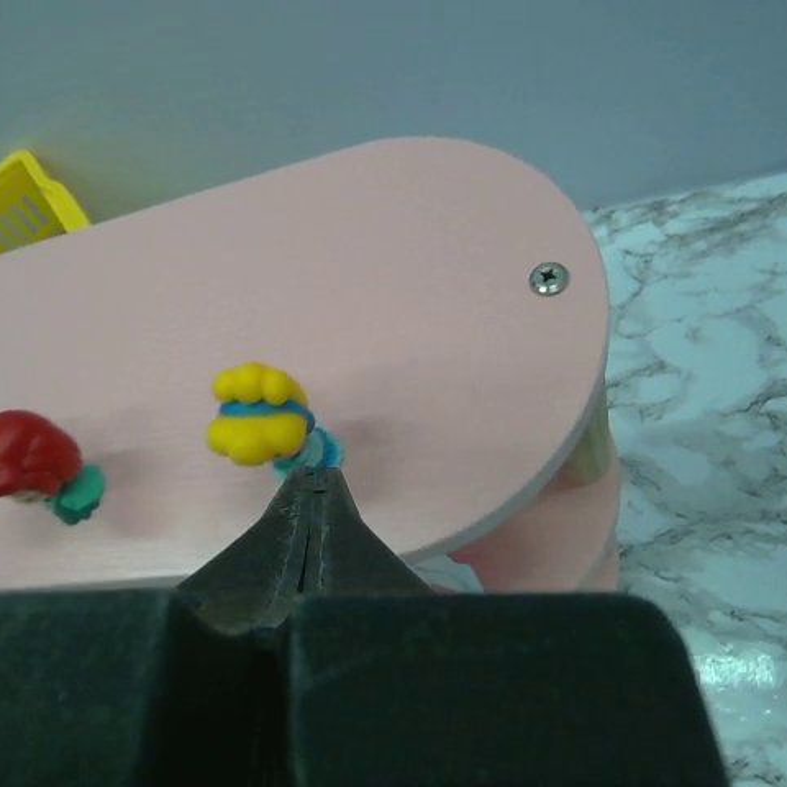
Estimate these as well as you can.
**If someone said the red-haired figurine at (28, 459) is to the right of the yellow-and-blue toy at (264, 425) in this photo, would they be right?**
no

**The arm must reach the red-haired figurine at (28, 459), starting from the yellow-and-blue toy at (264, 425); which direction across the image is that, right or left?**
left

